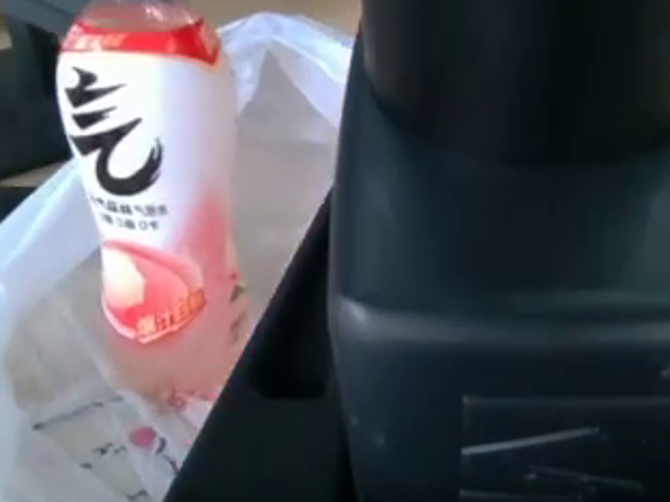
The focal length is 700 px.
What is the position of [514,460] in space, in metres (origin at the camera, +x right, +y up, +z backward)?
(0.015, -0.018, -0.060)

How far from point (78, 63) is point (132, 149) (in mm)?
35

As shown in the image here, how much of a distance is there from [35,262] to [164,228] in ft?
0.26

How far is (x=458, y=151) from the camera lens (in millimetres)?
62

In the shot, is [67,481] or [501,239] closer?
[501,239]

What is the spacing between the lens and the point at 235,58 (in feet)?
1.24

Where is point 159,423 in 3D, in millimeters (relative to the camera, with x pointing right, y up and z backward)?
(-77, -78, -337)

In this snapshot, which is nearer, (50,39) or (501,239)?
(501,239)

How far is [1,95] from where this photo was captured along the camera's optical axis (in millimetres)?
636

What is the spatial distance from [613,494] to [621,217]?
26mm

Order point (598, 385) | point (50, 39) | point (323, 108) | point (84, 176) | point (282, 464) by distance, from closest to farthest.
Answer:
1. point (598, 385)
2. point (282, 464)
3. point (84, 176)
4. point (323, 108)
5. point (50, 39)

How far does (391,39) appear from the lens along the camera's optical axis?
2.39 inches

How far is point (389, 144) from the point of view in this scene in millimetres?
64

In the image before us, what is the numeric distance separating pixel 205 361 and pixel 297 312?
262 mm

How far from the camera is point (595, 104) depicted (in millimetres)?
55

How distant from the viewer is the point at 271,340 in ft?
0.29

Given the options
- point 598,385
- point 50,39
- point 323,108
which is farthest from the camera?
point 50,39

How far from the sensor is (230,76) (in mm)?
293

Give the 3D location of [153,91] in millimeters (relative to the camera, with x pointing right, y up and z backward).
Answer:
(-65, 59, -268)

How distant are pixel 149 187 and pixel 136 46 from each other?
5.5 cm

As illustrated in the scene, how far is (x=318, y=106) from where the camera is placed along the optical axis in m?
0.38

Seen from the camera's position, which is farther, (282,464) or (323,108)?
(323,108)

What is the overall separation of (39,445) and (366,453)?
0.30m
